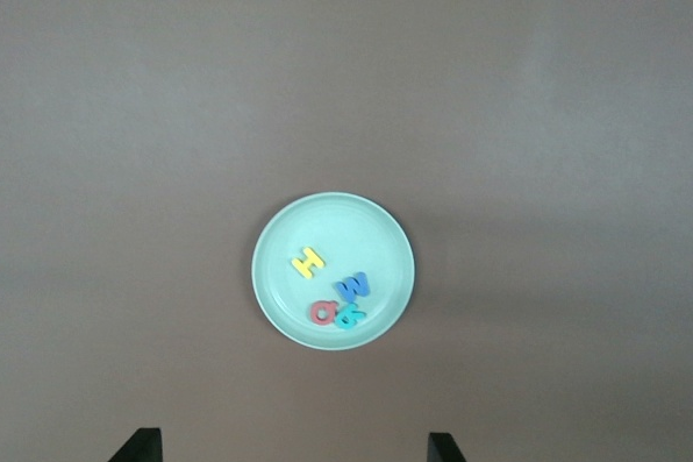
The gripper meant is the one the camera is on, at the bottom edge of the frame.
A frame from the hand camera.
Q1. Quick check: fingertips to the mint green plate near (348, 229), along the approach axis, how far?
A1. 16.3 inches.

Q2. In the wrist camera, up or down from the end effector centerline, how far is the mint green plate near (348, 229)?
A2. 3.7 inches up.

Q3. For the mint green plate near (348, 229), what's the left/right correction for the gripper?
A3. 1.5 inches to the right.

